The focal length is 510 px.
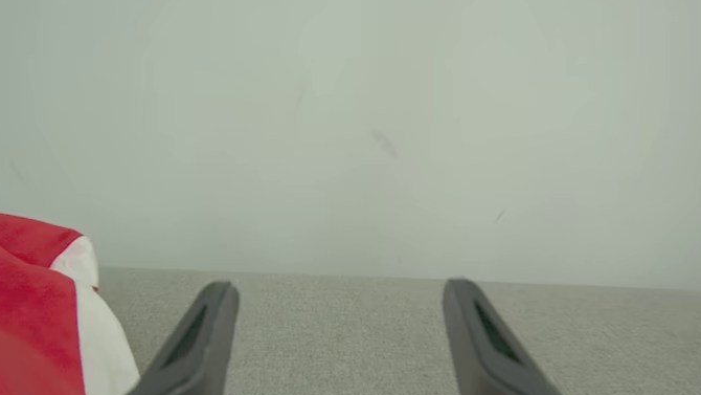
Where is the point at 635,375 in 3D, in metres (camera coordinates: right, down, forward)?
(0.189, 0.118, 0.333)

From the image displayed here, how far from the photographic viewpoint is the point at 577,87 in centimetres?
63.5

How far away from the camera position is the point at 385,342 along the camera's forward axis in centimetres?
34.1

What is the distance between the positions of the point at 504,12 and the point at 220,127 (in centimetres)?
34.3

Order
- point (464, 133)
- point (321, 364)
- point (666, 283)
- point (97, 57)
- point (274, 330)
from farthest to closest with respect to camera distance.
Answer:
point (666, 283), point (464, 133), point (97, 57), point (274, 330), point (321, 364)

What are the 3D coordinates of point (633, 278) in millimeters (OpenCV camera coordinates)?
(396, 113, 721)

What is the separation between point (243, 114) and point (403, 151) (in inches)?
7.57

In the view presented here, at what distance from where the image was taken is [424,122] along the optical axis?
2.039 feet

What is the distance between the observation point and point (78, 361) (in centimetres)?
23.3

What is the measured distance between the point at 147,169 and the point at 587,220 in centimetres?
55.9

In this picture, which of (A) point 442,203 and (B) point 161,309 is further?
(A) point 442,203

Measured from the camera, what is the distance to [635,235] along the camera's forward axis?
0.703 m

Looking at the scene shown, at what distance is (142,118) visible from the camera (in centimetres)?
57.6

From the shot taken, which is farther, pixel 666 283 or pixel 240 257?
pixel 666 283

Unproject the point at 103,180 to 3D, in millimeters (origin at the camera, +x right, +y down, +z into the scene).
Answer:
(-288, -20, 590)

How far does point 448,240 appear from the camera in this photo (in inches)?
26.35

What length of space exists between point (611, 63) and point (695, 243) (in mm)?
293

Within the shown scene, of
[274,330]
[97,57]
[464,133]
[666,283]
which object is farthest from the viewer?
[666,283]

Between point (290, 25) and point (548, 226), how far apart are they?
1.341ft

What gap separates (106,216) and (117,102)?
13.6cm

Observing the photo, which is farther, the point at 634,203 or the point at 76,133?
the point at 634,203

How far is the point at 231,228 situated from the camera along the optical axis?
24.64 inches

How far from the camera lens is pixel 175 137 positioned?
1.925ft
